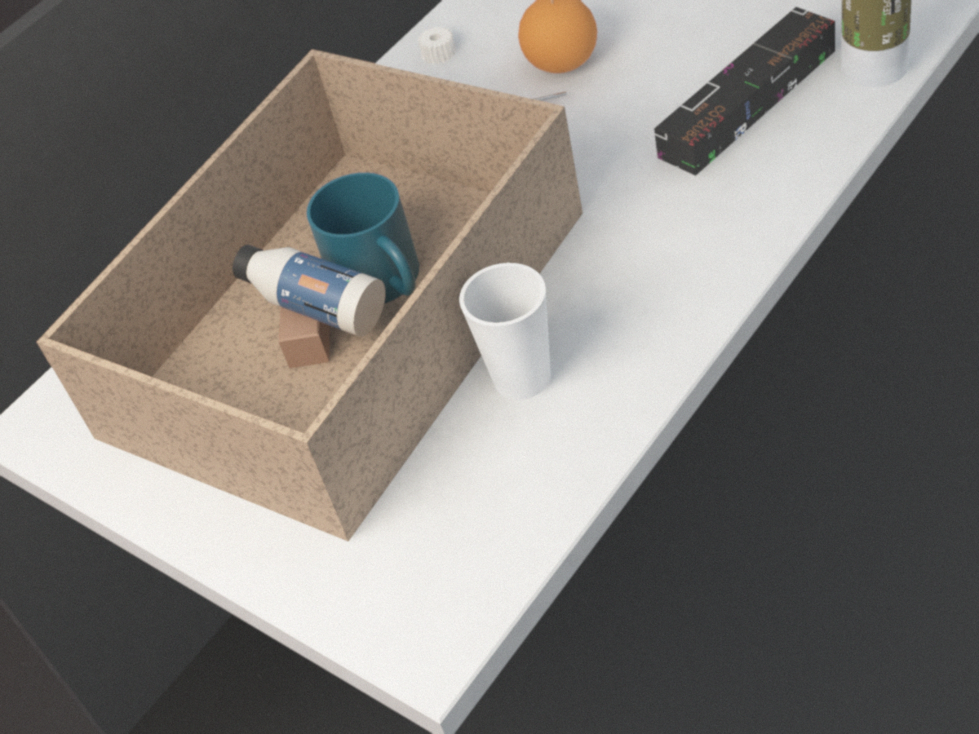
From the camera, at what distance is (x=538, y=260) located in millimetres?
1252

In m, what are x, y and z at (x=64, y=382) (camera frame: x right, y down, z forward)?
(-0.336, 0.013, 1.168)

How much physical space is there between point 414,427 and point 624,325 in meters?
0.20

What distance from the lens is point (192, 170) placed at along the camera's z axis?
5.286ft

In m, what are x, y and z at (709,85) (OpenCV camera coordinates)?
(0.198, -0.254, 1.332)

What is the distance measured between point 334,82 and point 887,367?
1020 mm

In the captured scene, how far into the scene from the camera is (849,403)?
2014 millimetres

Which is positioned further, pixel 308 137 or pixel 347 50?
pixel 347 50

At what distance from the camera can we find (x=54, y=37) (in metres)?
1.40

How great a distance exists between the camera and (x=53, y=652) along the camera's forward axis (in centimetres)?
169.9

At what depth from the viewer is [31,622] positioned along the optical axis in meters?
1.65

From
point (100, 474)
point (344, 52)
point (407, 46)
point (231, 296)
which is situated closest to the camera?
point (100, 474)

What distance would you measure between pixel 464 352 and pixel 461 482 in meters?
0.12

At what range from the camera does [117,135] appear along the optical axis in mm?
1505

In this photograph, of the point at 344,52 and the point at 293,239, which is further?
the point at 344,52

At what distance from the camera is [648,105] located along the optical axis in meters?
1.39

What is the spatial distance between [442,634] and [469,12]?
0.74m
